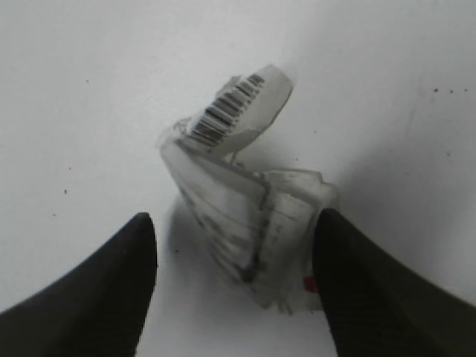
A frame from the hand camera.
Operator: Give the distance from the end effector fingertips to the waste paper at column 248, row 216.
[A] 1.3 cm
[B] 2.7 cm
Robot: [B]
